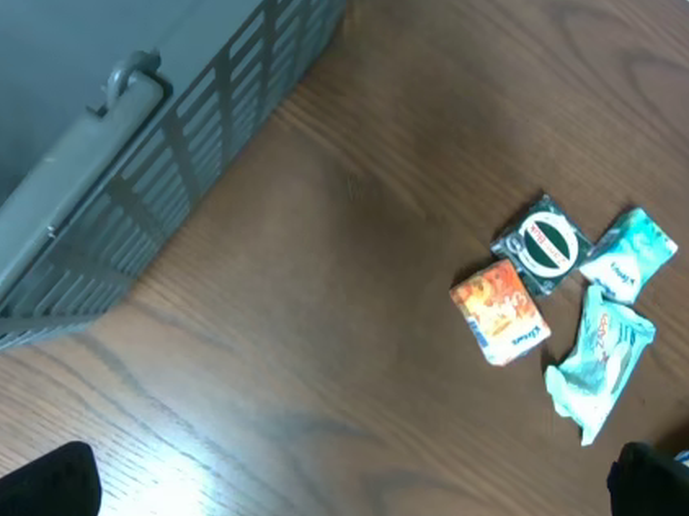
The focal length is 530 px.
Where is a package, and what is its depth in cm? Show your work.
Pixel: (586, 381)
Edge pixels: (561, 415), (625, 306)
Size in the image = sqrt((625 - 561)^2 + (415 - 306)^2) = 126 px
Actual size: about 10.8 cm
Distance from the camera = focal length * actual size / size in the image = 530 * 10.8 / 126 = 45.4 cm
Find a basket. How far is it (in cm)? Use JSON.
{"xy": [4, 258], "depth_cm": 14.6}
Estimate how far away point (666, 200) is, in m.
0.501
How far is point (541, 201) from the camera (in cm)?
45.8
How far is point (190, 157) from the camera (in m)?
0.282
